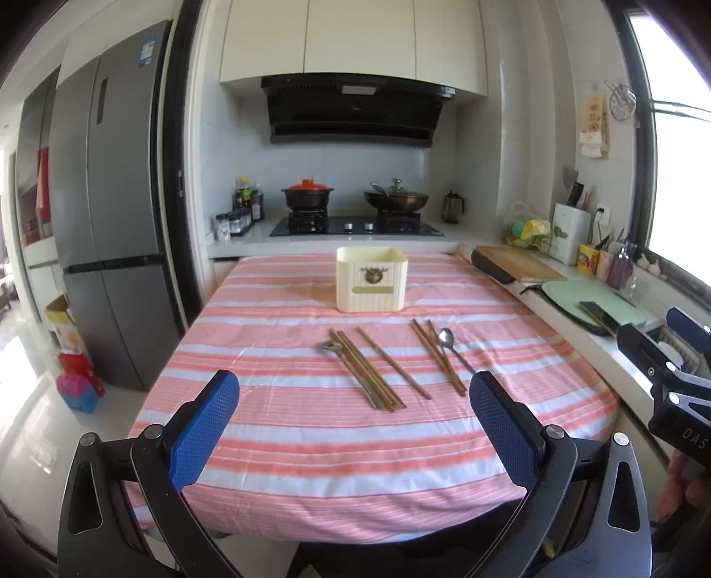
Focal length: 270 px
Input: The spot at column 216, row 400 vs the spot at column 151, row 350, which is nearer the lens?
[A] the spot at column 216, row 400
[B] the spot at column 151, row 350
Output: [A] the spot at column 216, row 400
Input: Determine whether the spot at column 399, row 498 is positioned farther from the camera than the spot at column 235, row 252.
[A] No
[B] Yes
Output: [A] No
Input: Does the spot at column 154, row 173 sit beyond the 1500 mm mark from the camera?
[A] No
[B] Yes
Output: [A] No
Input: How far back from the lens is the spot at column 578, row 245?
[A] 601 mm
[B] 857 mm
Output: [B] 857 mm
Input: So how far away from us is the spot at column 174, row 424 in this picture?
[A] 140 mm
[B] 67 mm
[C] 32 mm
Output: [B] 67 mm
